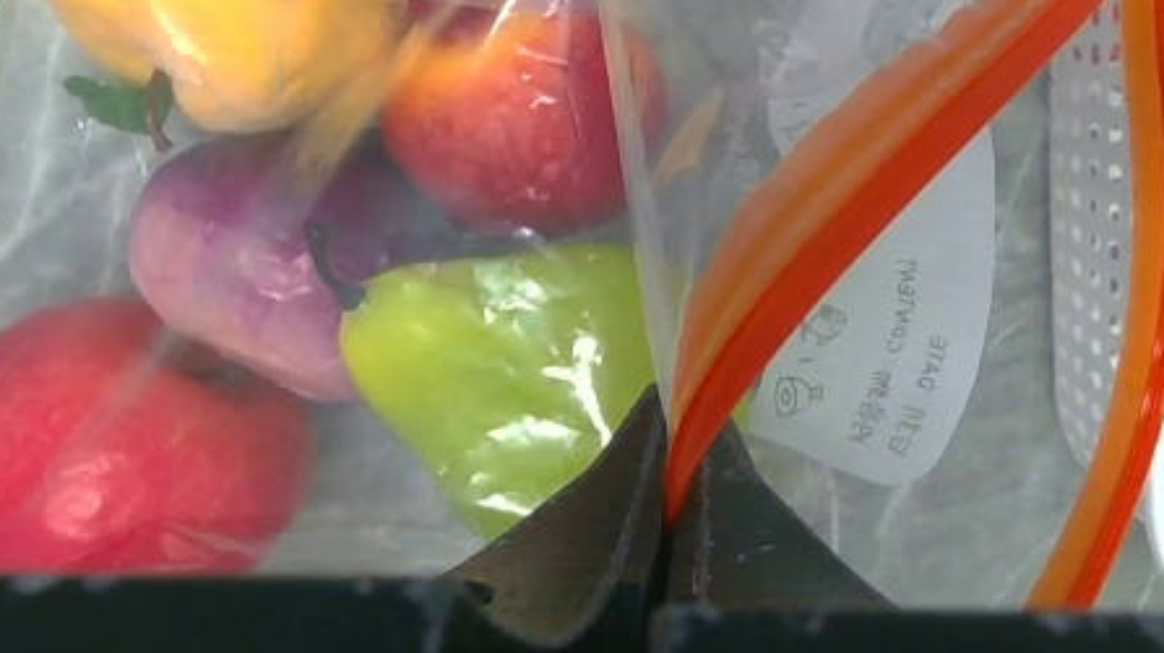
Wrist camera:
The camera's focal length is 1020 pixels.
<question>What distance separates the purple fruit @ (222, 264) from the red fruit @ (501, 128) (cm)? Format: JSON</question>
<answer>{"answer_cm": 6.8}</answer>
<question>How wide does the red fruit @ (501, 128) measure (cm)? Format: JSON</question>
<answer>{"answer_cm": 5.2}</answer>
<question>What's the depth of the red fruit @ (501, 128) in this frame (cm)? Format: JSON</question>
<answer>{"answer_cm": 22.9}</answer>
<question>Looking at this photo, what's the depth of the purple fruit @ (222, 264) (cm)? Format: JSON</question>
<answer>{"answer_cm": 22.4}</answer>
